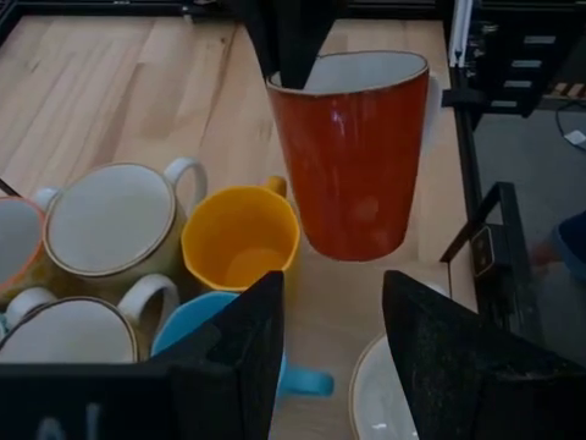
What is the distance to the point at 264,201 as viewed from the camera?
322 millimetres

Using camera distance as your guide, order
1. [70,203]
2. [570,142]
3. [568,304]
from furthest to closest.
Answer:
[570,142], [568,304], [70,203]

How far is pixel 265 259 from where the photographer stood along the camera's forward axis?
0.381m

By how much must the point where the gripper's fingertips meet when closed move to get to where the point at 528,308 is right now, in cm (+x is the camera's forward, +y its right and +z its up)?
(11.2, 12.2, -3.0)

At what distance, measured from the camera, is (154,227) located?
0.279m

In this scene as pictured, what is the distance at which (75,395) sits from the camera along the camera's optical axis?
1.36 inches

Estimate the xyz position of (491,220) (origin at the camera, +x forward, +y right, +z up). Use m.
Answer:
(0.331, 0.169, -0.001)

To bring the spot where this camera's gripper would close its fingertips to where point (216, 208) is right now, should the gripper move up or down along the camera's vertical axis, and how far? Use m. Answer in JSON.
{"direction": "up", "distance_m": 0.030}

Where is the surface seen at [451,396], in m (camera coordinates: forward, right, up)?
(0.069, 0.028, -0.031)

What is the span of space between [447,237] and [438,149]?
12.8 cm

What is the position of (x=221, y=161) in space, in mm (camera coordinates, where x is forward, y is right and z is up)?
(513, -92, 75)

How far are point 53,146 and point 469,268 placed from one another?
0.545 metres

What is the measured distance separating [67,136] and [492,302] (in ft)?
1.852

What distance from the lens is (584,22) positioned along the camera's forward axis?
598 mm

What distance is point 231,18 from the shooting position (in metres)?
0.667

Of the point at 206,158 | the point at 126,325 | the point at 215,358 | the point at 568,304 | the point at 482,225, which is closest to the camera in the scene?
the point at 215,358

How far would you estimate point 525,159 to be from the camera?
1497 millimetres

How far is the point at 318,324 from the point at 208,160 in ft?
0.874

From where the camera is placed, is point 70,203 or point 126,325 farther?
point 70,203

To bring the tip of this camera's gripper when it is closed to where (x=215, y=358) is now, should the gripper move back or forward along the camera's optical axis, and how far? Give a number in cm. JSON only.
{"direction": "back", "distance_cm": 4.7}

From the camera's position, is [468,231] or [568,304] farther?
[568,304]

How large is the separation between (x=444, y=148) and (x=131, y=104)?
1.448 feet

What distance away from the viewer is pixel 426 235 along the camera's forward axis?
44.4 cm

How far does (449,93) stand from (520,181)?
1103 mm

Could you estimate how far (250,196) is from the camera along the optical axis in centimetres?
32.1

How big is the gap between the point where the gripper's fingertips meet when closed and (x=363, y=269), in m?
0.281

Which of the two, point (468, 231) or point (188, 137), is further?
point (188, 137)
